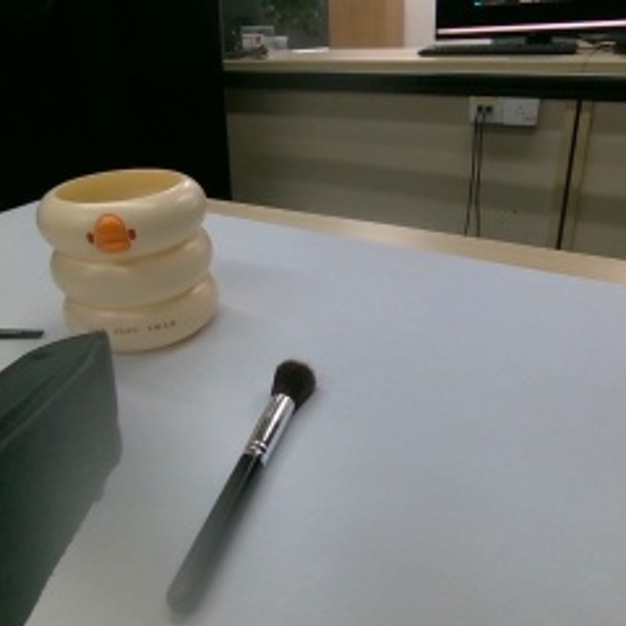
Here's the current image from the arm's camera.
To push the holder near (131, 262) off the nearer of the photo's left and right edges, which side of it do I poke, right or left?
Right.

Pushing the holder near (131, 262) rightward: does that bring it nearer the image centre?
Yes.

